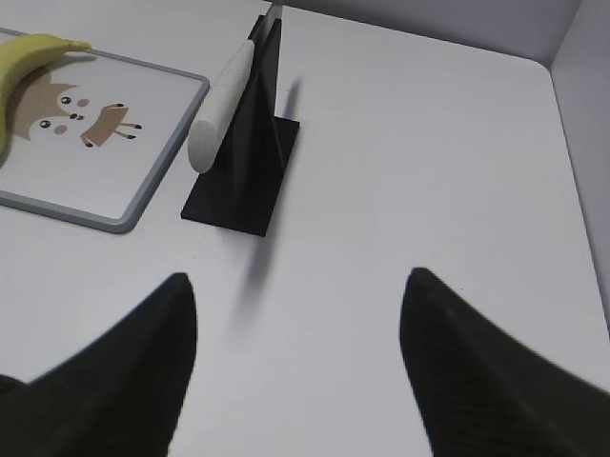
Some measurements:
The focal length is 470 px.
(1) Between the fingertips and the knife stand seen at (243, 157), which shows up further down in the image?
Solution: the fingertips
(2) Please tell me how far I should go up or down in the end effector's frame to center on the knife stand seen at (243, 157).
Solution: down by 46 millimetres
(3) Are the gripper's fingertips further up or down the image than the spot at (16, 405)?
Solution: up
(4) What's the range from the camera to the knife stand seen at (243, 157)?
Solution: about 384 millimetres
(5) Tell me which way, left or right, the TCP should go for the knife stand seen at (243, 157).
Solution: left
